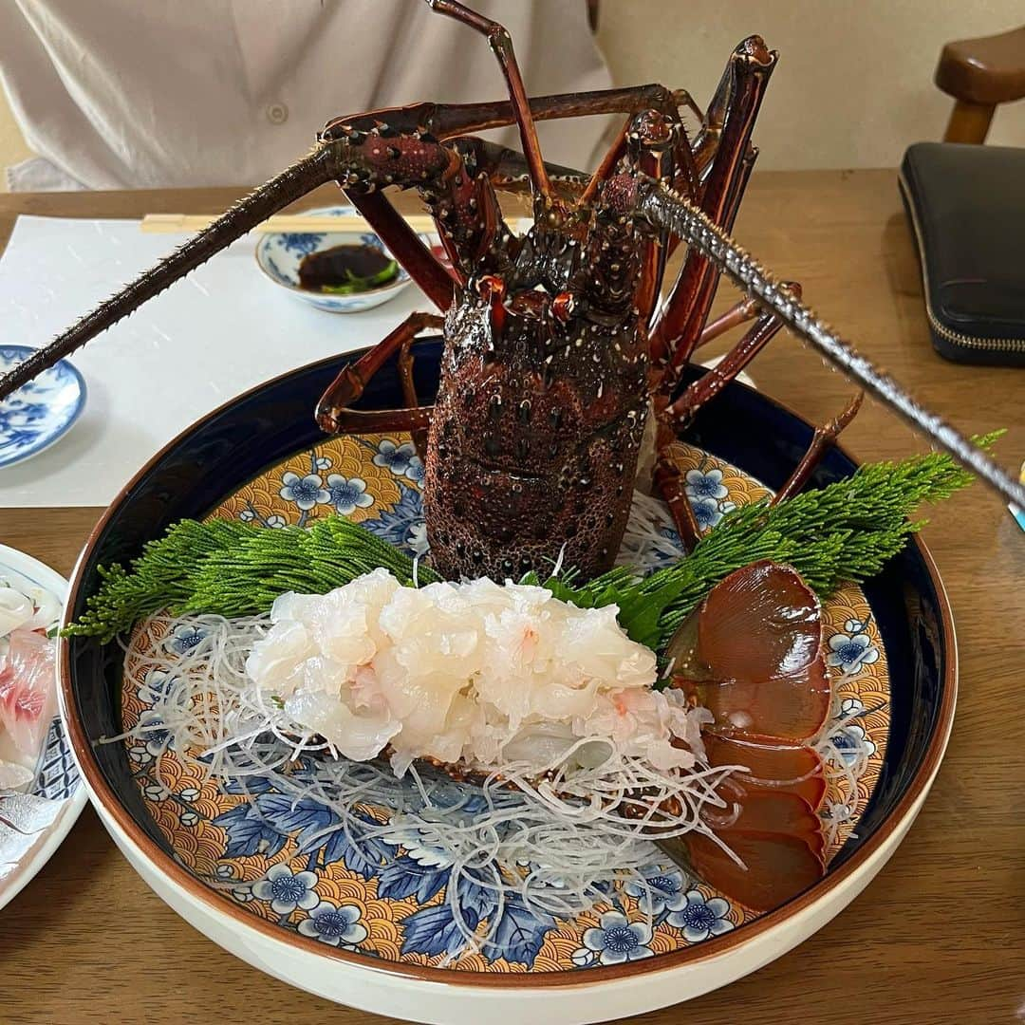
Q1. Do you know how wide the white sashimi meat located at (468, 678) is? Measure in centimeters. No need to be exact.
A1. Approximately 7 centimeters.

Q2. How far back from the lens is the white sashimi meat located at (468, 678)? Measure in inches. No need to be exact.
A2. Approximately 22 inches.

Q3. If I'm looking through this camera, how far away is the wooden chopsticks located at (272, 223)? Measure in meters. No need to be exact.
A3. Approximately 0.84 meters.

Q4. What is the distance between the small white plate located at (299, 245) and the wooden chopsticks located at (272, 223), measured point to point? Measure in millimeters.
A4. Approximately 19 millimeters.

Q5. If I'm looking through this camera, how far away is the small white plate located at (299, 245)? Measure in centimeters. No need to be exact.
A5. Approximately 85 centimeters.

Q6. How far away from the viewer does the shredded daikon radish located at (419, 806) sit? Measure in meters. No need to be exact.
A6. Approximately 0.56 meters.

